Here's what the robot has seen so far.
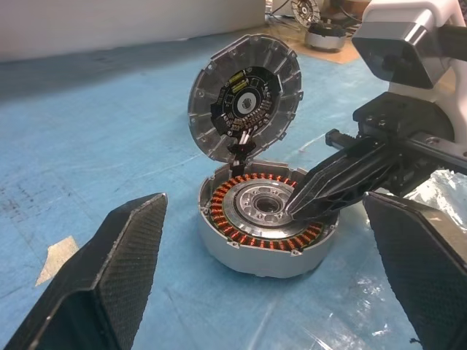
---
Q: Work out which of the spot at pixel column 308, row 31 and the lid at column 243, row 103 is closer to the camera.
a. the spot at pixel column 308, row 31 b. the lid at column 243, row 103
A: b
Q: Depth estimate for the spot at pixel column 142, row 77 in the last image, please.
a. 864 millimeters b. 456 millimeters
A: b
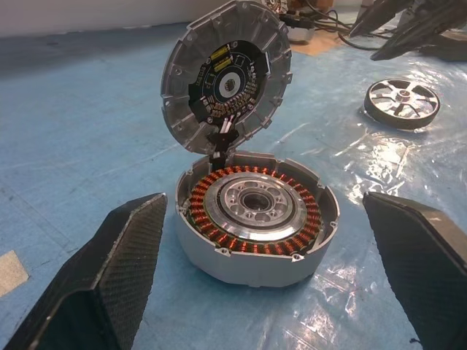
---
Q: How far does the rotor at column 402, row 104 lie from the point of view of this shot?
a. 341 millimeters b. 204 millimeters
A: a
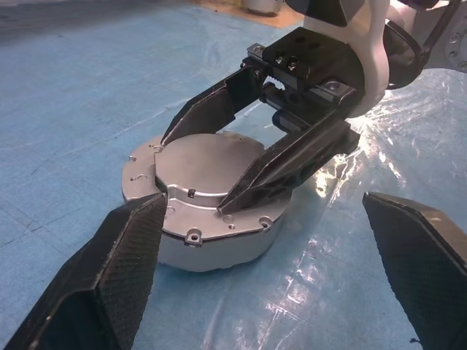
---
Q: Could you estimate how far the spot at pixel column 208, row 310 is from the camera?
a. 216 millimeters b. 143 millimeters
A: b
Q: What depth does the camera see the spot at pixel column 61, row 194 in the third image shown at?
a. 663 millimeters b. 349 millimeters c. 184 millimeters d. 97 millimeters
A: c
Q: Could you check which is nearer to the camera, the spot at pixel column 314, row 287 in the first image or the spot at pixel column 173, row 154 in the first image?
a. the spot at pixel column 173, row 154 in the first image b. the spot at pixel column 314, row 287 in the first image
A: b
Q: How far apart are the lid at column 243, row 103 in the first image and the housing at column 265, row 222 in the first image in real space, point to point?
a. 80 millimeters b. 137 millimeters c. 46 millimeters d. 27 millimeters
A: a
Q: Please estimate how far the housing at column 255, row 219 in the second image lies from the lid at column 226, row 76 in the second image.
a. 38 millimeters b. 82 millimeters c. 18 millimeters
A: b
